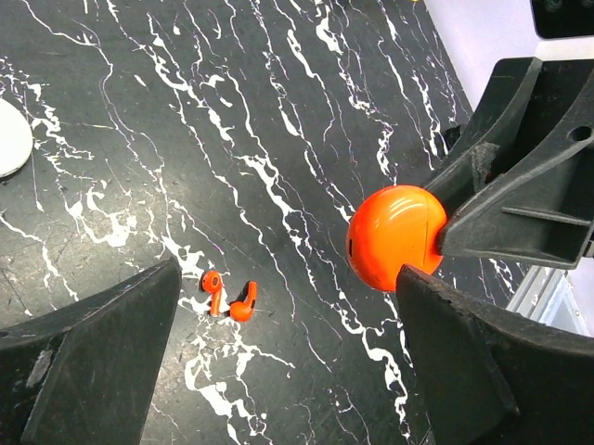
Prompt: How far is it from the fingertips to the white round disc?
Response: 0.186 m.

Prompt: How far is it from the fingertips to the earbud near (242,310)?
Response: 0.132 m.

